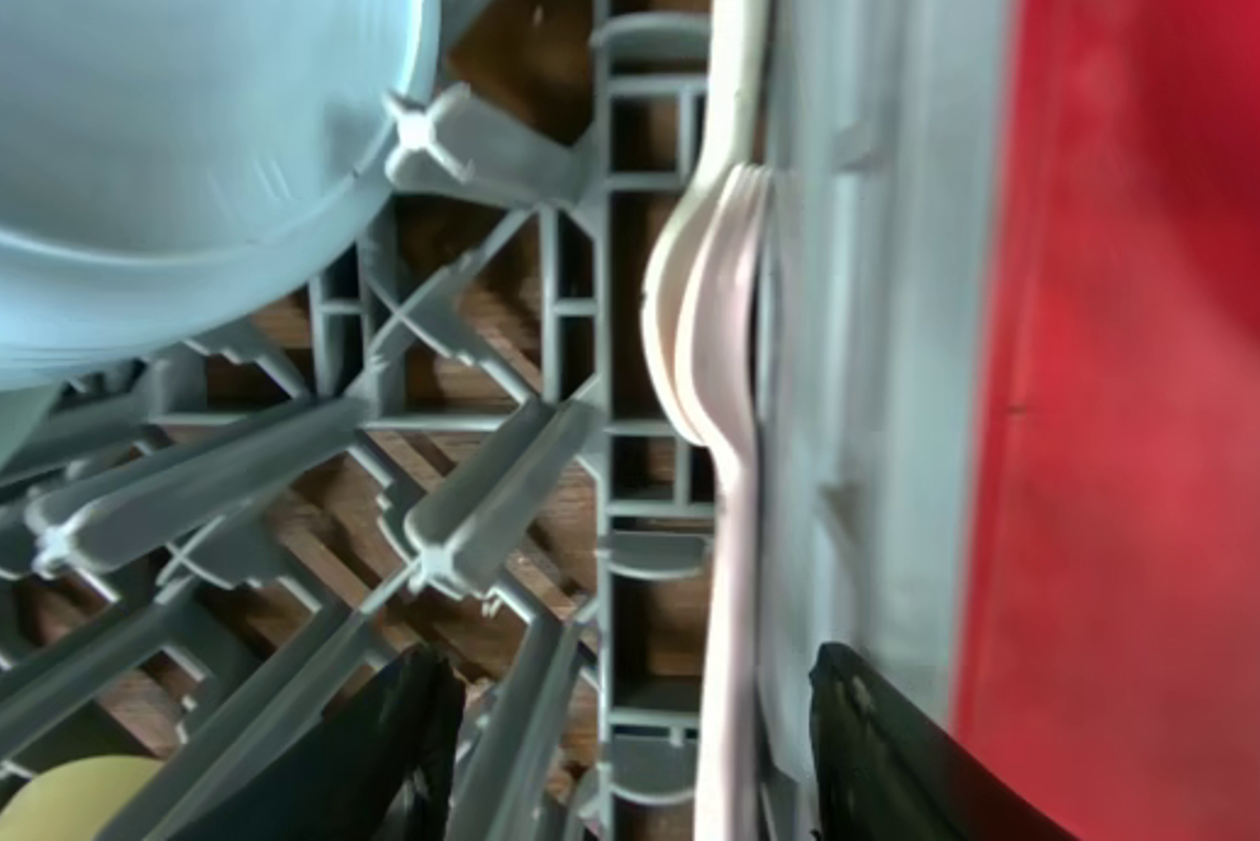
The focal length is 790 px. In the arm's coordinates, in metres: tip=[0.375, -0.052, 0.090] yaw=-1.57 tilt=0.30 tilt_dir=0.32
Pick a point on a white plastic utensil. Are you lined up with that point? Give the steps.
White plastic utensil: pixel (715, 393)
Where the gripper would land: (669, 490)
Error right in the image ≈ 0.009 m
Error up in the image ≈ 0.025 m
Image right, in the arm's axes = (cos(yaw), sin(yaw)) = (cos(-1.57), sin(-1.57)) = (0.001, -1.000)
Image up, in the arm's axes = (-sin(yaw), cos(yaw)) = (1.000, 0.001)
Move = error right × image right + error up × image up = 0.009 × (0.001, -1.000) + 0.025 × (1.000, 0.001) = (0.025, -0.009) m
Goal = tip + move = (0.375, -0.052) + (0.025, -0.009) = (0.400, -0.061) m
Distance to move = √(0.025² + (-0.009)²) = 0.027 m
Lined up (within 0.02 m)? 0.027 ≥ 0.02, so no
